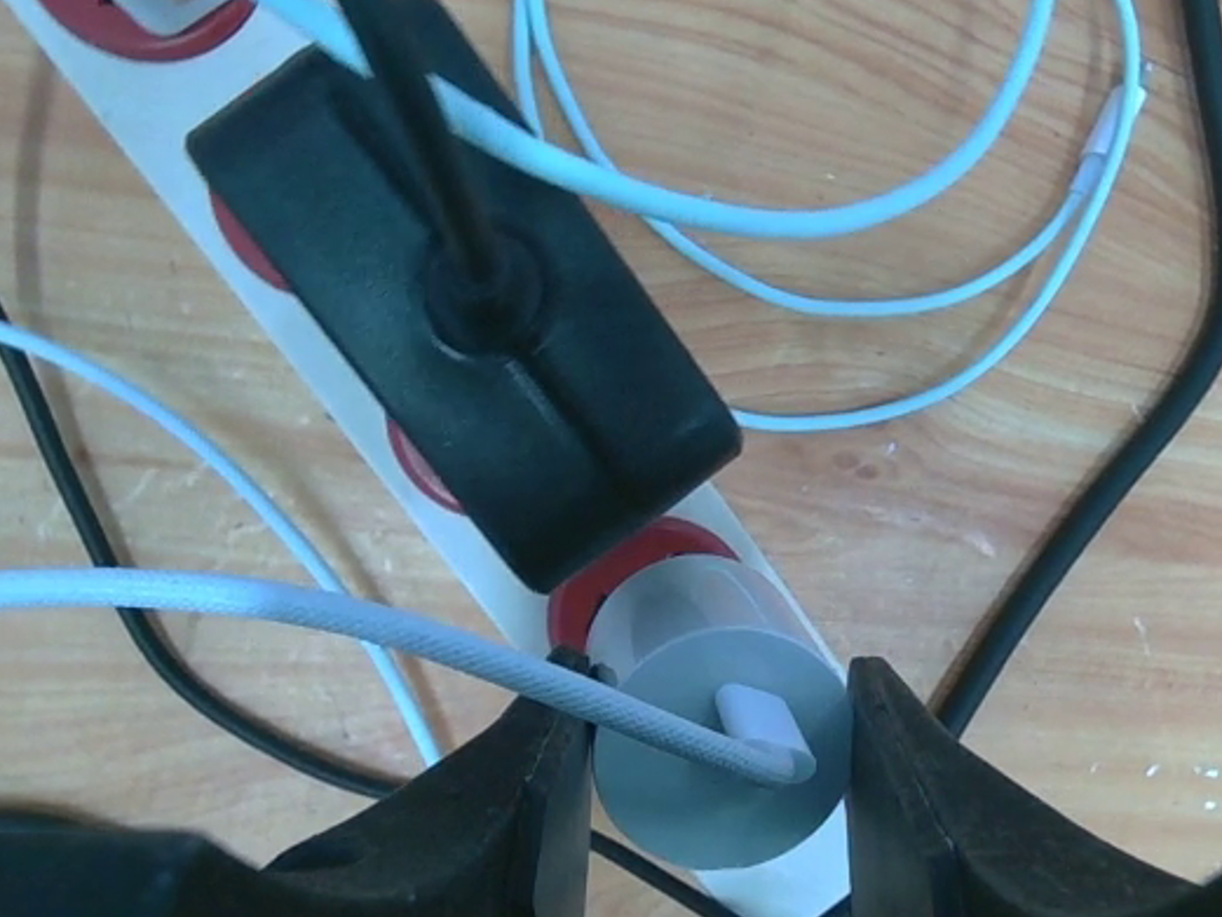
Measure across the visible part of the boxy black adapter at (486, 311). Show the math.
Physical size ~ 5.9 cm
Endpoints: (296, 58), (644, 521)
Apparent size = sqrt((644 - 296)**2 + (521 - 58)**2) = 579 px
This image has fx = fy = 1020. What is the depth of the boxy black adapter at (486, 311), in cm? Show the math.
Distance = focal length * physical size / apparent size = 1020 * 5.9 / 579 = 10.4 cm
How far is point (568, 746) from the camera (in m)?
0.106
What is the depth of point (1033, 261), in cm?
21.3
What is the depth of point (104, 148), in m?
0.182
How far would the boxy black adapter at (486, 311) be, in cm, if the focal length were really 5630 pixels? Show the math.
Distance = focal length * physical size / apparent size = 5630 * 5.9 / 579 = 57.4 cm
